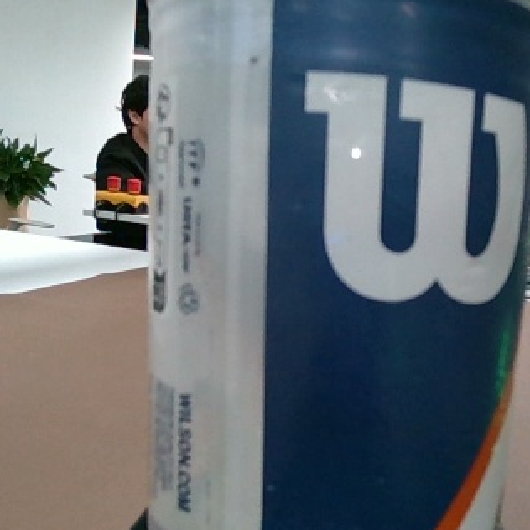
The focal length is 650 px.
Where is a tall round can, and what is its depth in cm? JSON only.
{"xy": [342, 314], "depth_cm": 8.2}
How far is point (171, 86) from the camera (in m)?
0.08
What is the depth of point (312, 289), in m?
0.08
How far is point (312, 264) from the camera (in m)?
0.08
